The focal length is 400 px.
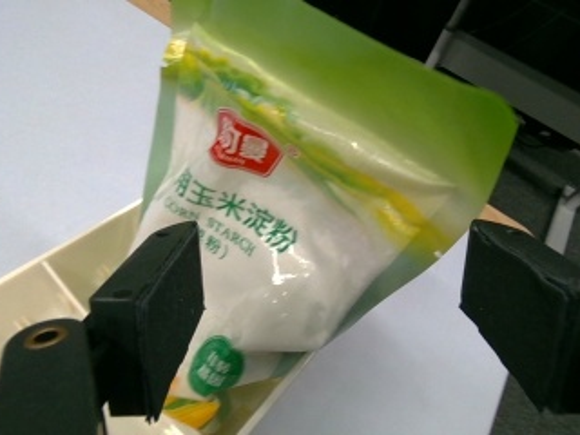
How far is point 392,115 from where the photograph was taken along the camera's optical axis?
0.367 ft

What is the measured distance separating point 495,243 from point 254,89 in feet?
0.297

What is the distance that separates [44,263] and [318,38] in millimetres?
170

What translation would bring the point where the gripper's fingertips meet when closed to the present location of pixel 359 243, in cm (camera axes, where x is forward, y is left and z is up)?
(1.6, -1.1, -0.2)

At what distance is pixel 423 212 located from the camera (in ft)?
0.369

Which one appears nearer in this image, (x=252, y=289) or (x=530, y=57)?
(x=252, y=289)

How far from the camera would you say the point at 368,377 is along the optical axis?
26.8 centimetres

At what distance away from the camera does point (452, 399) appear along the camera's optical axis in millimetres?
271

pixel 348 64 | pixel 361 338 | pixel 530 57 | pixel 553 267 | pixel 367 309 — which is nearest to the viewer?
pixel 553 267

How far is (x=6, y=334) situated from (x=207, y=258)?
138 millimetres

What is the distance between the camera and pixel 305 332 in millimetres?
145

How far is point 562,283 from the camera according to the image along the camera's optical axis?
2.58 inches

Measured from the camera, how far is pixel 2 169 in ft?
0.976

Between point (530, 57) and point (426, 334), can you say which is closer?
point (426, 334)

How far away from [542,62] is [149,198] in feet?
5.757

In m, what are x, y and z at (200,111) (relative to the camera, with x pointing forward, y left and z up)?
(0.164, 0.037, 0.044)

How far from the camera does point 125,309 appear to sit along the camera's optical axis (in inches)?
2.54

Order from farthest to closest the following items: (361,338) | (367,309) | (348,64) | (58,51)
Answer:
(58,51), (361,338), (367,309), (348,64)

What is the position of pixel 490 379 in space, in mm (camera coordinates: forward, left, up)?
(288, -149, -121)

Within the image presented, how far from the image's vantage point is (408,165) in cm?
11.2

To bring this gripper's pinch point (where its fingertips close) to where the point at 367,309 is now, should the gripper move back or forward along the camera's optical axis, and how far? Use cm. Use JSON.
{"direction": "forward", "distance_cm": 2.6}

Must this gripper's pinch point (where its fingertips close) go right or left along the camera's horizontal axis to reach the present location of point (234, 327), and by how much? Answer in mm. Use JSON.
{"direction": "left", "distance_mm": 32}

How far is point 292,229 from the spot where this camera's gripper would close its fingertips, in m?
0.037

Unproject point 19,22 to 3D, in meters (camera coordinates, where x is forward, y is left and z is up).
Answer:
(0.410, 0.280, 0.202)

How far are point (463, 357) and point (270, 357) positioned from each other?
20.2cm

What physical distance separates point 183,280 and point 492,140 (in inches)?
3.20

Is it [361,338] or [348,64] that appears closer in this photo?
[348,64]
